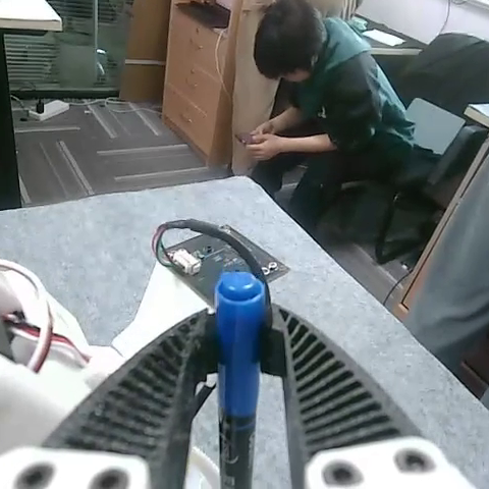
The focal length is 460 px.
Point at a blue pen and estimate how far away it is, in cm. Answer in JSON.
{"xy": [238, 289], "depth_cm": 12.1}
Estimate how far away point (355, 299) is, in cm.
60.1
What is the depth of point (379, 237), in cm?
169.2
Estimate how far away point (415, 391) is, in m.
0.51
